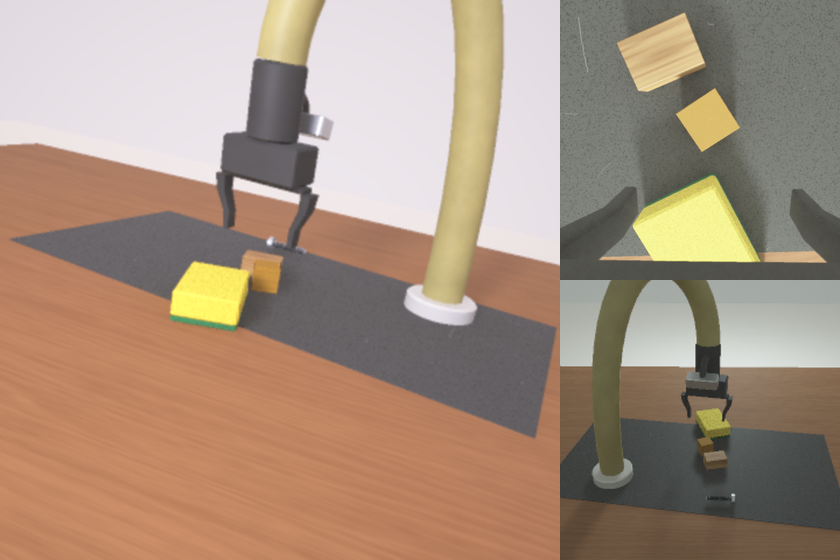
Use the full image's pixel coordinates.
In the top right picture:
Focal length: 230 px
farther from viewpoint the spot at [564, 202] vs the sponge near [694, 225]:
The spot at [564, 202].
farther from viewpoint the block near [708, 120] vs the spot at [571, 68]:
The spot at [571, 68].
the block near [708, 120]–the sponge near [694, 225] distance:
8 cm.
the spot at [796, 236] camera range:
20 cm.
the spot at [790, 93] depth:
18 cm.
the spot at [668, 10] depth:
18 cm.
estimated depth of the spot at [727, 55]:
18 cm.
